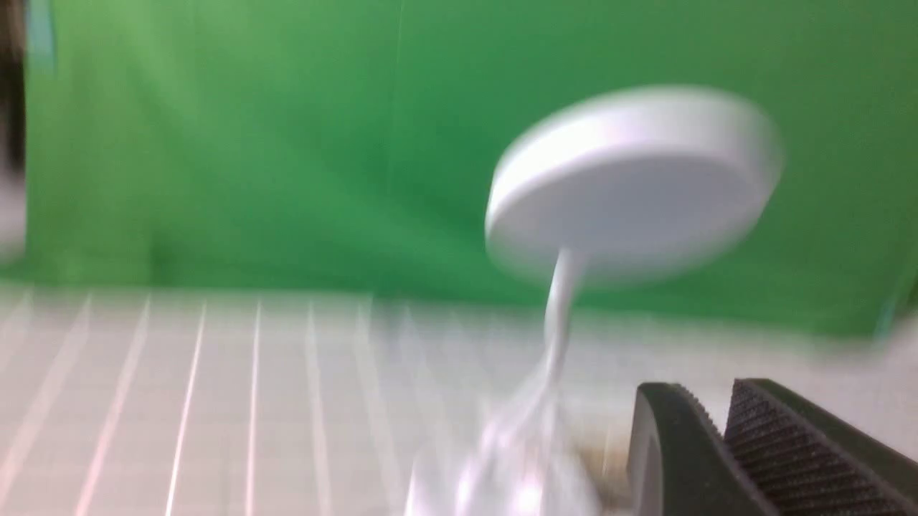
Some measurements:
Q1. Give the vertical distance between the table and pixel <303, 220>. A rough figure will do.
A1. 87 millimeters.

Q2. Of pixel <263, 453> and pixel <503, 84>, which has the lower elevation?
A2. Pixel <263, 453>.

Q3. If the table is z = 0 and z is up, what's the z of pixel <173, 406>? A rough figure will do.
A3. 0 millimeters.

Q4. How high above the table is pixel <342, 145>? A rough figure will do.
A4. 167 millimeters.

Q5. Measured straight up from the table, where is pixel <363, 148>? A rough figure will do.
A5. 166 millimeters.

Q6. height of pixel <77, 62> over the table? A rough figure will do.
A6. 204 millimeters.

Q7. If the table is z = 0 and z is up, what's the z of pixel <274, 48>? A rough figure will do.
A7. 244 millimeters.

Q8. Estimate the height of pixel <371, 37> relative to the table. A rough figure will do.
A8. 268 millimeters.

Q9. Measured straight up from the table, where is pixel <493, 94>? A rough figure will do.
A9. 236 millimeters.

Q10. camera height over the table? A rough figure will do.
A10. 327 millimeters.

